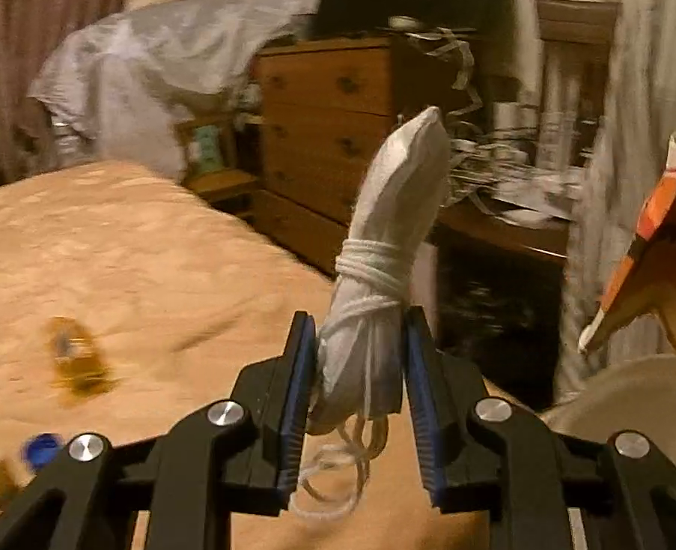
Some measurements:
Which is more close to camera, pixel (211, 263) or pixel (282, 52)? pixel (211, 263)
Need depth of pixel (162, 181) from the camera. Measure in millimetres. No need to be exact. 995
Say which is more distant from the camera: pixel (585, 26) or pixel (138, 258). pixel (585, 26)
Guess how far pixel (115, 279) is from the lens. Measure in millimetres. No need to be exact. 576
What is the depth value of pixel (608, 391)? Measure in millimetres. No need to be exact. 309
